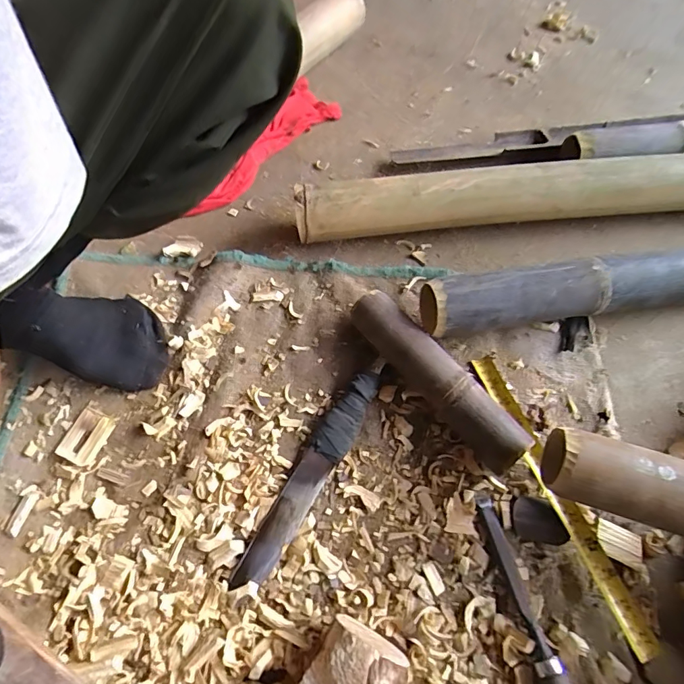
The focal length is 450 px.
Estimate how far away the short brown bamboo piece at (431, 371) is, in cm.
48.4
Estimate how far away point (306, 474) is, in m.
0.449
